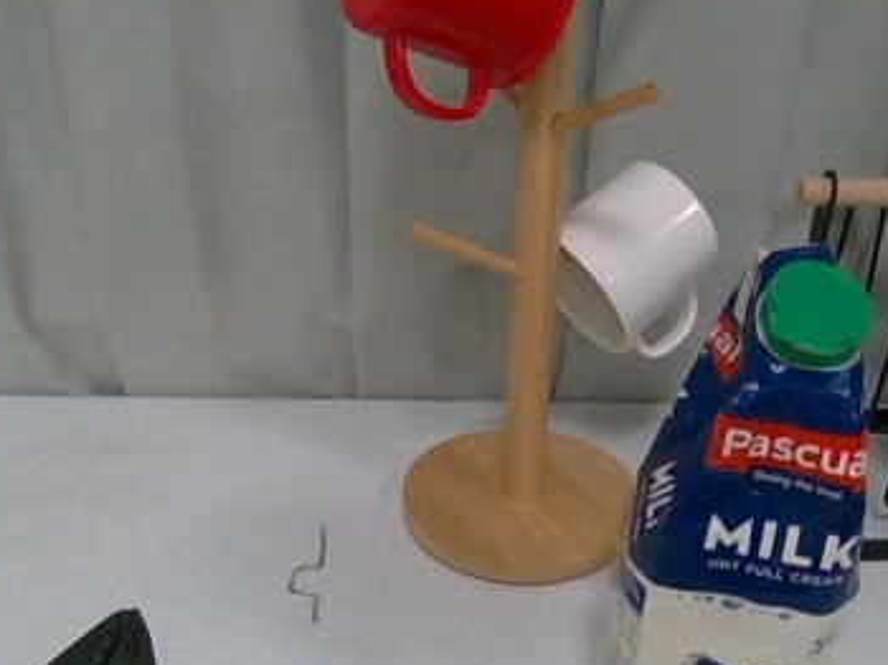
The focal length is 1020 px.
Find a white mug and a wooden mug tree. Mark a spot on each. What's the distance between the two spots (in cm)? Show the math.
White mug: pixel (638, 239), depth ≈ 46.9 cm
Wooden mug tree: pixel (513, 506), depth ≈ 52.7 cm
Difference across the image ≈ 14.0 cm
Depth difference = 52.7 − 46.9 = 5.8 cm
Total distance = √(difference across the image² + depth difference²) = √(14.0² + 5.8²) = 15.2 cm
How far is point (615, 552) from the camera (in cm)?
50.3
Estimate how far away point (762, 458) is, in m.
0.296
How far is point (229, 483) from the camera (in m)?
0.561
